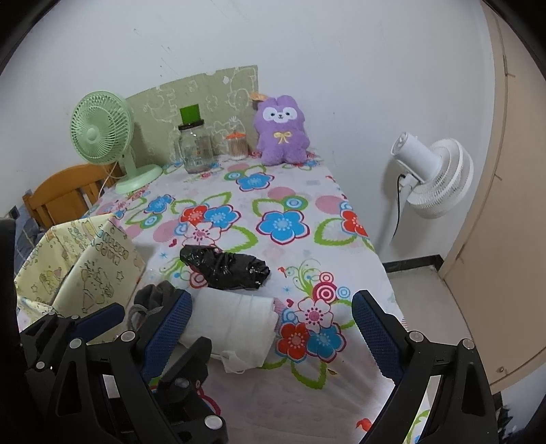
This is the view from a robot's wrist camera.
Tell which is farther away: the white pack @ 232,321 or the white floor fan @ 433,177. The white floor fan.
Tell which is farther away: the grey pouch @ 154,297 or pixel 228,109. Pixel 228,109.
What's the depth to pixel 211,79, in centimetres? ~49.0 cm.
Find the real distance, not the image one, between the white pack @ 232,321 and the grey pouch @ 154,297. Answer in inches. ~3.2 in.
